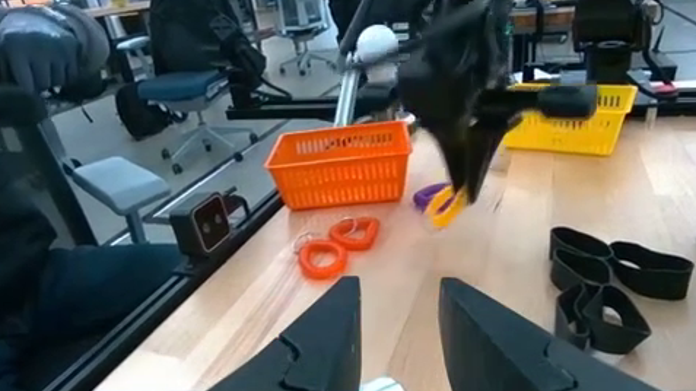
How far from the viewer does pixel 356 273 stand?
395 mm

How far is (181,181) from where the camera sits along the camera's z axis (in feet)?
9.710

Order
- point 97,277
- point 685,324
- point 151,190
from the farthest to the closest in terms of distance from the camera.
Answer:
point 151,190, point 97,277, point 685,324

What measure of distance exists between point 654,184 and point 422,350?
32.6 cm

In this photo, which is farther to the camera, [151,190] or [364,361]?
[151,190]

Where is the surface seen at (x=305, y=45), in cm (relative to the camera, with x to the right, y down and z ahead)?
(-44.7, -159.6, 515.8)

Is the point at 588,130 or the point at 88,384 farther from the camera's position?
the point at 588,130

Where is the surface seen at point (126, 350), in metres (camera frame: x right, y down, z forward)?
(-0.163, 0.114, 0.346)

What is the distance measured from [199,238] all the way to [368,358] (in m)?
0.195

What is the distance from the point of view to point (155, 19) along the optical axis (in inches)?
119.84

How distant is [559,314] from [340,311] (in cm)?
26.1

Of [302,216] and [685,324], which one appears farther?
[302,216]

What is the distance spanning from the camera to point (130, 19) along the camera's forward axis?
3672mm

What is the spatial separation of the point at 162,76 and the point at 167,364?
3.215 meters

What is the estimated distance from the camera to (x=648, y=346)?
0.282m

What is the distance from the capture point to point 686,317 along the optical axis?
0.981 ft

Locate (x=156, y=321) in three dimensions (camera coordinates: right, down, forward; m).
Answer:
(-0.150, 0.099, 0.371)

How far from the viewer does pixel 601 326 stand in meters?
0.275

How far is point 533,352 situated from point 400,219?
402 millimetres

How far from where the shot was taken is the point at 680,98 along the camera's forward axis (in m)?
0.629

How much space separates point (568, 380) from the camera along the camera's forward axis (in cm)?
6.0

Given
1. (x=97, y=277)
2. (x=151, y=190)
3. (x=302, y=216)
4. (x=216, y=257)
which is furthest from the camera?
(x=151, y=190)

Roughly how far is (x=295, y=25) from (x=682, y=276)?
5128mm
